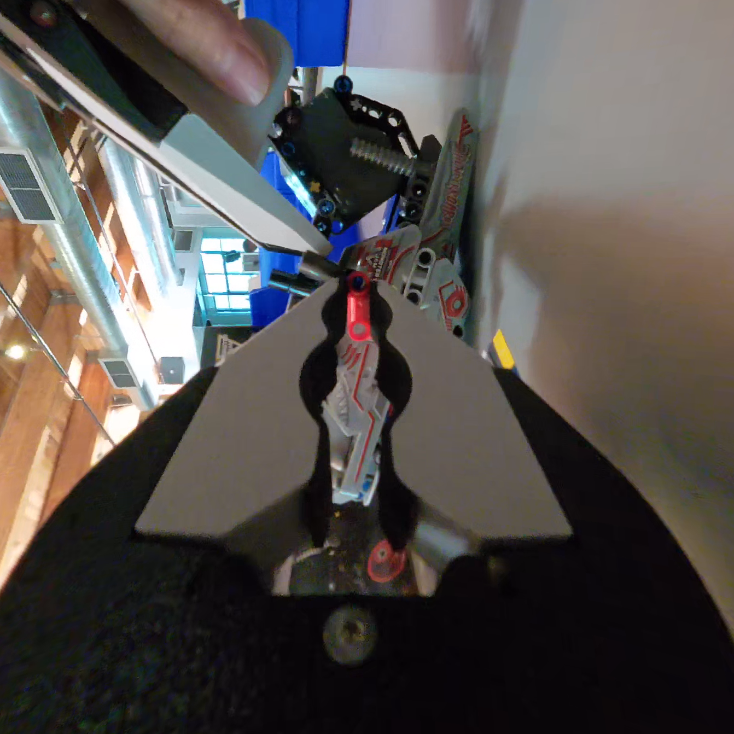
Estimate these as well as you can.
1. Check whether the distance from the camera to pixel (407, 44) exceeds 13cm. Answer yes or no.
yes
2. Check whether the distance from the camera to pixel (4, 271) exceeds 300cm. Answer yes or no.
yes
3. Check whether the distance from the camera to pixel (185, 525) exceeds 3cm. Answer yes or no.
yes
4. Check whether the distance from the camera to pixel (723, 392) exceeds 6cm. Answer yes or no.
yes
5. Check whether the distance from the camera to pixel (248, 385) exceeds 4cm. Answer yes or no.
yes
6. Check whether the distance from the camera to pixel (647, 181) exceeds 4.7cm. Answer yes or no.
yes
